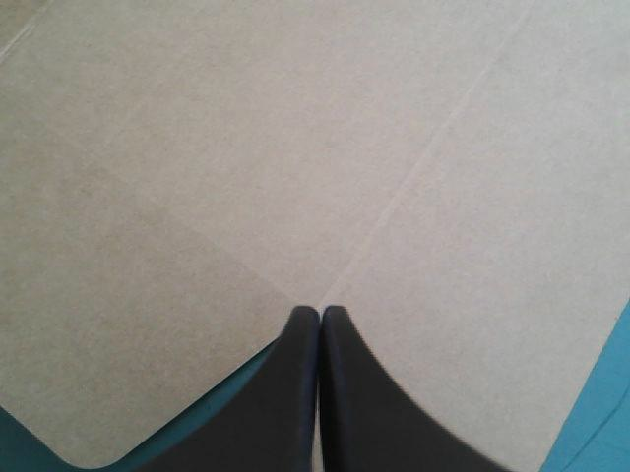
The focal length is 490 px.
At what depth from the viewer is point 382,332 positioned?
20.0cm

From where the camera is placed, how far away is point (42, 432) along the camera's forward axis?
19.4 centimetres

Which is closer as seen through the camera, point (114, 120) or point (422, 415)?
point (422, 415)

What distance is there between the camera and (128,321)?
0.670 ft

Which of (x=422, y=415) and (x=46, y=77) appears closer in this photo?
(x=422, y=415)

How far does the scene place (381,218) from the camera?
212 millimetres

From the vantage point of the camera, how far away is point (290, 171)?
21.9 centimetres

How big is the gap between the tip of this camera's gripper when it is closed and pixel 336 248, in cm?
8.9

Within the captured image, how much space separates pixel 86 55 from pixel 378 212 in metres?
0.16

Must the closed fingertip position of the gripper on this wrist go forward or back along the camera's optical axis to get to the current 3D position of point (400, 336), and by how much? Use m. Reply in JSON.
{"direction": "forward", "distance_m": 0.077}

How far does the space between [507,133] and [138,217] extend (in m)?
0.17

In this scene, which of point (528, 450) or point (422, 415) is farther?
point (528, 450)

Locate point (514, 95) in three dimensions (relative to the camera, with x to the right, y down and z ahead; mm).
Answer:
(92, -54, 225)

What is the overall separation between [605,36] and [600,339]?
0.14 m

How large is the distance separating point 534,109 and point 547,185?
0.04 m

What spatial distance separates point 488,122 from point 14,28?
0.23 metres

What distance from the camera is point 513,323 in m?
0.20

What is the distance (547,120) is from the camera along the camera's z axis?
0.22 m

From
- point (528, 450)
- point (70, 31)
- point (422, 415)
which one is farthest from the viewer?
point (70, 31)

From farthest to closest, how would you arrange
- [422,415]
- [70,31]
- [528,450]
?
[70,31] → [528,450] → [422,415]

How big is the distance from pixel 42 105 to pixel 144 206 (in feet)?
0.24

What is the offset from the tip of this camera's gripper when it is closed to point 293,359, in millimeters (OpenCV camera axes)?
(-5, -5, -31)

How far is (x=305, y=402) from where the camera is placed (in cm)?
7.7

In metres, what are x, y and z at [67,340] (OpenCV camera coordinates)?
(-0.102, 0.053, 0.203)

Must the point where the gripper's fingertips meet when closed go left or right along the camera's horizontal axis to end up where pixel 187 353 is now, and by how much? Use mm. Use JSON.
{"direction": "left", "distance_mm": 53}

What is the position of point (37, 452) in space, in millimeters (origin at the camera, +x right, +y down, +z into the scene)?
(-108, 94, 192)

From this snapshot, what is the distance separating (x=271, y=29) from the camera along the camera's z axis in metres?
0.24
